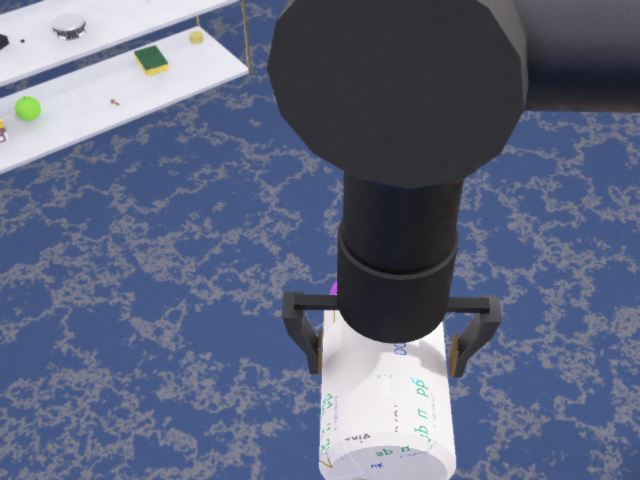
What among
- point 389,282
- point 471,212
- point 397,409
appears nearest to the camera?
point 389,282

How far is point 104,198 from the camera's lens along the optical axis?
2.015 metres

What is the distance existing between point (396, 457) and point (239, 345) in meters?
1.221

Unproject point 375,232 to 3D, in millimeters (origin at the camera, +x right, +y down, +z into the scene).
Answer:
(29, -4, 414)

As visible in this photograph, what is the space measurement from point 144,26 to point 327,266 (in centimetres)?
83.3

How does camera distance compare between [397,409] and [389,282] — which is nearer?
[389,282]

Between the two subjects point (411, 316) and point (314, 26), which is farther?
point (411, 316)

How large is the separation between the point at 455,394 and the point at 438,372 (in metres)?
1.108

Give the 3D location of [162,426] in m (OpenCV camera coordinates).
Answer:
(-0.309, 0.366, 1.556)

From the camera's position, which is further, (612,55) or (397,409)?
(397,409)

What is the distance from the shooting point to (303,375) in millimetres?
1635

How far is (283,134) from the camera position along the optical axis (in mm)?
2185

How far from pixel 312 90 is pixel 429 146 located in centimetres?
5.4

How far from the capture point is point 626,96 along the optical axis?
1.023 ft

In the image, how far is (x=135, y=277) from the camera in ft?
5.996

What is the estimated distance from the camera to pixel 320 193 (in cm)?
201.7

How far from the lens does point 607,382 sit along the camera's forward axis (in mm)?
1613

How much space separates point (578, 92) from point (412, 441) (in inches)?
9.87

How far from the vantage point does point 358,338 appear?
1.755 ft

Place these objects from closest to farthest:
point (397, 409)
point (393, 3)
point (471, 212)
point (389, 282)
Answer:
point (393, 3)
point (389, 282)
point (397, 409)
point (471, 212)

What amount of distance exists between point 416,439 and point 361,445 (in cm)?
3.4

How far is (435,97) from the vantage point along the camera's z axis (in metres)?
0.313

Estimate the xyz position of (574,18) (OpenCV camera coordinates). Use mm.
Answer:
(95, -83, 296)
